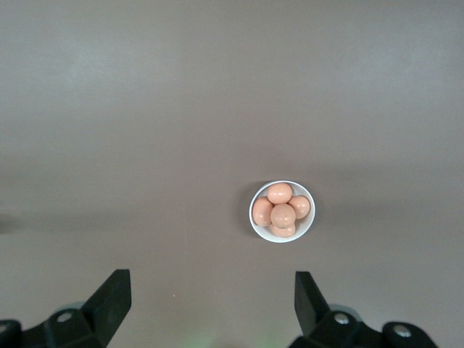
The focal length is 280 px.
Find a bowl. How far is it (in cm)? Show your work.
Location: (303, 224)
Edge pixels: (249, 211), (315, 211)
Apparent span = 315 − 249 = 66 px
Physical span ≈ 12.0 cm
Distance from the camera = focal length × physical span / apparent span = 280 × 12.0 / 66 = 50.9 cm
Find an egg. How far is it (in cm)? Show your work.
Location: (279, 192)
Edge pixels: (267, 193), (292, 193)
Apparent span = 292 − 267 = 25 px
Physical span ≈ 4.6 cm
Distance from the camera = focal length × physical span / apparent span = 280 × 4.6 / 25 = 51.5 cm
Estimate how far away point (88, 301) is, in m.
0.12
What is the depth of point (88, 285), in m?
0.58
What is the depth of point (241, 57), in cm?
48.7
